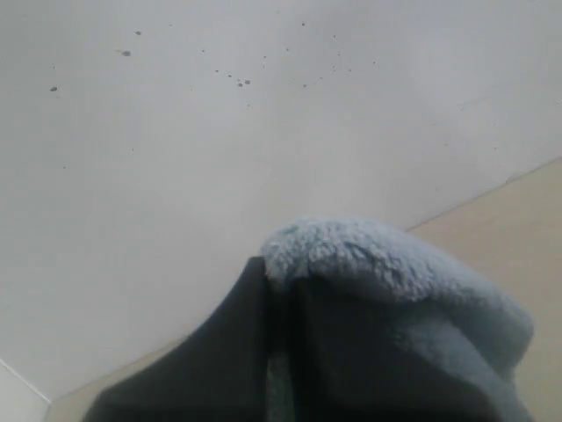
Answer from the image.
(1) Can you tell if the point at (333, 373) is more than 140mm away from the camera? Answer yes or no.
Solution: no
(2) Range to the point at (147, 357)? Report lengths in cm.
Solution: 72.0cm
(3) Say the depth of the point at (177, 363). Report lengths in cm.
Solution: 6.5cm
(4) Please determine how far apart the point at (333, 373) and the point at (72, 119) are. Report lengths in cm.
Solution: 53.5cm
